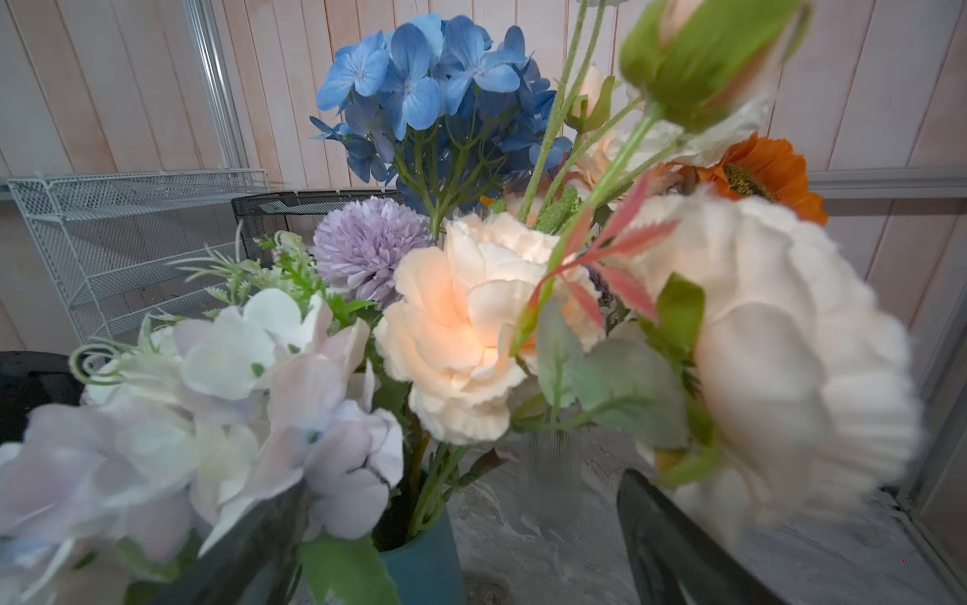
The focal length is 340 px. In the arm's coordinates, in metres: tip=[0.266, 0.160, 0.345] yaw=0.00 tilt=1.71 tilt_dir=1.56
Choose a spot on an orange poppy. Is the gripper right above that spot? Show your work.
Orange poppy: at (760, 169)
Going straight down, the gripper lands at: (455, 489)
Offset right in the image: about 0.187 m
Offset up in the image: about 0.138 m
Image right, in the arm's axes = (cos(yaw), sin(yaw)) = (cos(0.00), sin(0.00)) = (1.000, 0.000)
Image up, in the arm's axes = (-sin(yaw), cos(yaw)) = (0.000, 1.000)
Move = offset right * image right + offset up * image up = 0.187 * (1.000, 0.000) + 0.138 * (0.000, 1.000) = (0.187, 0.138) m
Target = tip + move = (0.266, 0.160) + (0.187, 0.138) = (0.453, 0.298) m
Length of the move = sqrt(0.187^2 + 0.138^2) = 0.232 m
Lined up (within 0.02 m)? 0.232 >= 0.02, so no
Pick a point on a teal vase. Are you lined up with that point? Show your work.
Teal vase: at (424, 561)
Going straight down, the gripper lands at: (455, 489)
Offset right in the image: about -0.030 m
Offset up in the image: about 0.075 m, after correcting for the viewing angle (in raw pixels, the point is below the landing spot)
Image right, in the arm's axes = (cos(yaw), sin(yaw)) = (cos(0.00), sin(0.00)) = (1.000, 0.000)
Image up, in the arm's axes = (-sin(yaw), cos(yaw)) = (0.000, 1.000)
Move = offset right * image right + offset up * image up = -0.030 * (1.000, 0.000) + 0.075 * (0.000, 1.000) = (-0.030, 0.075) m
Target = tip + move = (0.266, 0.160) + (-0.030, 0.075) = (0.236, 0.235) m
Length of the move = sqrt((-0.030)^2 + 0.075^2) = 0.081 m
Lined up (within 0.02 m)? 0.081 >= 0.02, so no
